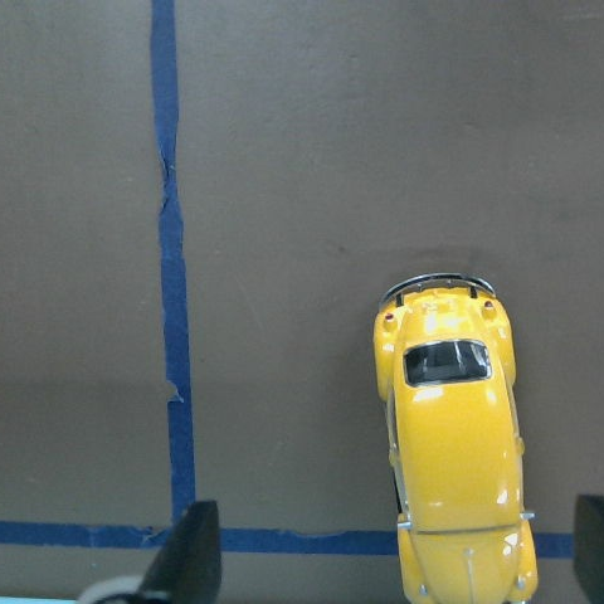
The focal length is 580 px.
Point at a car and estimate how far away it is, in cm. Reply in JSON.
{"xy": [443, 332], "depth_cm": 19.0}
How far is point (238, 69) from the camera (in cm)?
21.8
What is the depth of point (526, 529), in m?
0.19
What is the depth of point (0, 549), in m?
0.24
